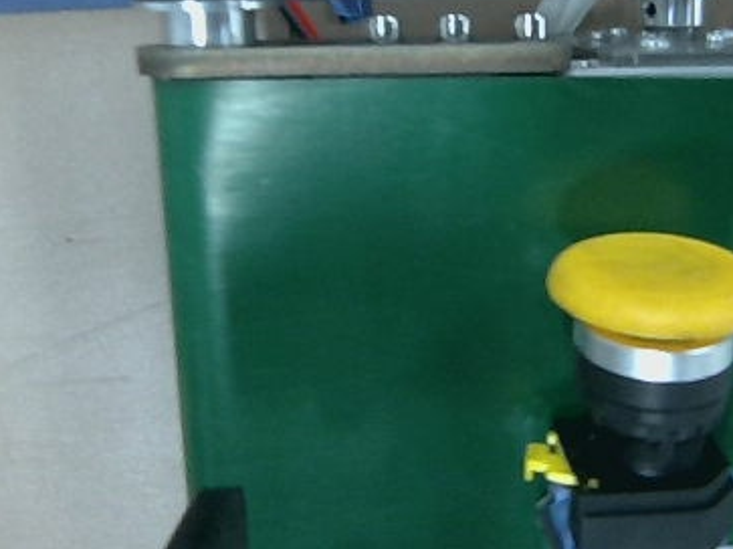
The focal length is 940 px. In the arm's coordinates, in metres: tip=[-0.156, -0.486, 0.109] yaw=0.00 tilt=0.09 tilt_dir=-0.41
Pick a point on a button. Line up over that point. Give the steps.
Button: pixel (653, 449)
Going straight down, the gripper lands at: (499, 424)
Gap right in the image: about 0.026 m
Gap up in the image: about 0.003 m
Image right, in the arm's axes = (cos(yaw), sin(yaw)) = (cos(0.00), sin(0.00)) = (1.000, 0.000)
Image up, in the arm's axes = (-sin(yaw), cos(yaw)) = (0.000, 1.000)
Move = gap right * image right + gap up * image up = 0.026 * (1.000, 0.000) + 0.003 * (0.000, 1.000) = (0.026, 0.003) m
Target = tip + move = (-0.156, -0.486) + (0.026, 0.003) = (-0.130, -0.483) m
Length of the move = sqrt(0.026^2 + 0.003^2) = 0.026 m
Lined up to begin with (within 0.02 m)? 0.026 >= 0.02, so no
